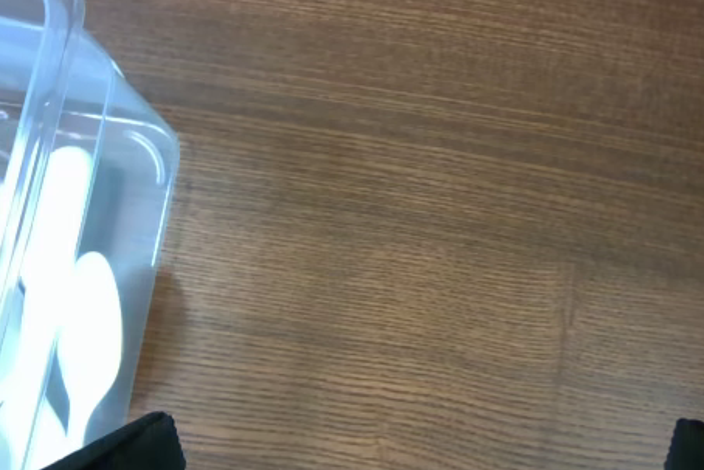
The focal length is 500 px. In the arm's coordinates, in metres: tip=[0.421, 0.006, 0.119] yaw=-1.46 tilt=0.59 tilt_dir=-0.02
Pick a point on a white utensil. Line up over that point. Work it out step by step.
White utensil: pixel (89, 351)
Going straight down, the gripper lands at: (399, 381)
Gap right in the picture ≈ -0.124 m
Gap up in the picture ≈ 0.014 m
Picture right, in the arm's axes = (cos(yaw), sin(yaw)) = (cos(-1.46), sin(-1.46)) = (0.111, -0.994)
Picture up, in the arm's axes = (-sin(yaw), cos(yaw)) = (0.994, 0.111)
Move = gap right · picture right + gap up · picture up = -0.124 · (0.111, -0.994) + 0.014 · (0.994, 0.111) = (0.000, 0.125) m
New position = tip + move = (0.421, 0.006) + (0.000, 0.125) = (0.421, 0.131) m
Length of the move = √(0.000² + 0.125²) = 0.125 m
Lined up already (within 0.02 m)? 0.125 ≥ 0.02, so no
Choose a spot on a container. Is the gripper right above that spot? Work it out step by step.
Container: pixel (36, 101)
Going straight down, the gripper lands at: (399, 381)
Gap right in the picture ≈ -0.100 m
Gap up in the picture ≈ 0.081 m
Picture right, in the arm's axes = (cos(yaw), sin(yaw)) = (cos(-1.46), sin(-1.46)) = (0.111, -0.994)
Picture up, in the arm's axes = (-sin(yaw), cos(yaw)) = (0.994, 0.111)
Move = gap right · picture right + gap up · picture up = -0.100 · (0.111, -0.994) + 0.081 · (0.994, 0.111) = (0.069, 0.108) m
New position = tip + move = (0.421, 0.006) + (0.069, 0.108) = (0.490, 0.114) m
Length of the move = √(0.069² + 0.108²) = 0.128 m
Lined up (within 0.02 m)? 0.128 ≥ 0.02, so no
